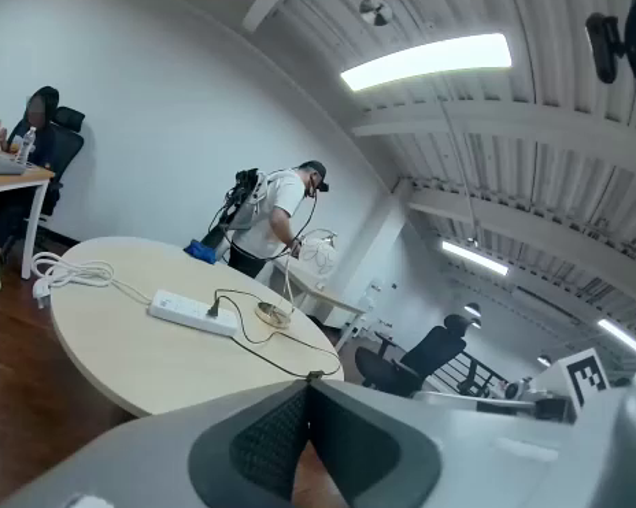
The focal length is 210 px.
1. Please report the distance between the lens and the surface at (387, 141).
about 2.73 m
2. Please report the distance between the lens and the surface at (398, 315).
about 4.51 m
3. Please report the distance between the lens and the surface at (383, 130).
about 2.14 m
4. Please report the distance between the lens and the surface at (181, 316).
about 0.38 m
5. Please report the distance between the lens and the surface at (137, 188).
about 1.38 m
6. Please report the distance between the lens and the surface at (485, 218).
about 2.37 m
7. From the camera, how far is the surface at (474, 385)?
about 2.45 m
